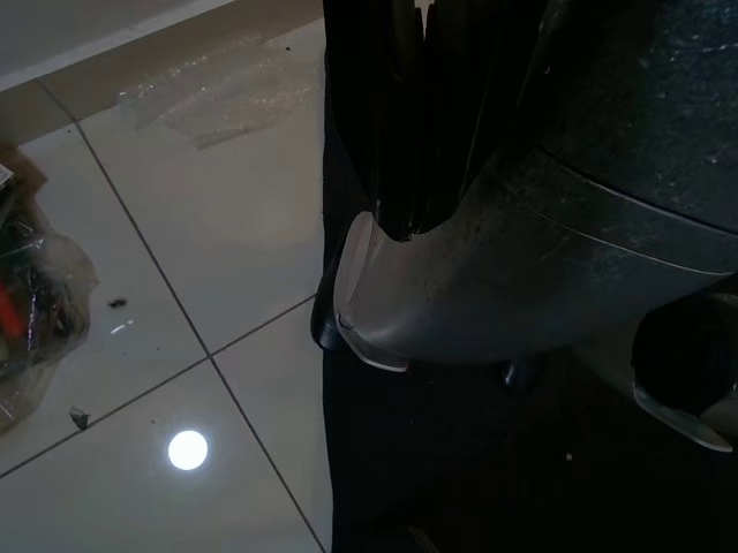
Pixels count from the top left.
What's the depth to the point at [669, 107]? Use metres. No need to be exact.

0.08 metres from the camera.

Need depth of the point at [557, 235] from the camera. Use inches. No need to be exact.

4 inches, roughly.

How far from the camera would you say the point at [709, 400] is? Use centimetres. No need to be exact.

30 centimetres or so.

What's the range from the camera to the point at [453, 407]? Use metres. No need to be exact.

0.56 metres.

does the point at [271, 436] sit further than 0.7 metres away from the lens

No

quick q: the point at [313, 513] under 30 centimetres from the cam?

No

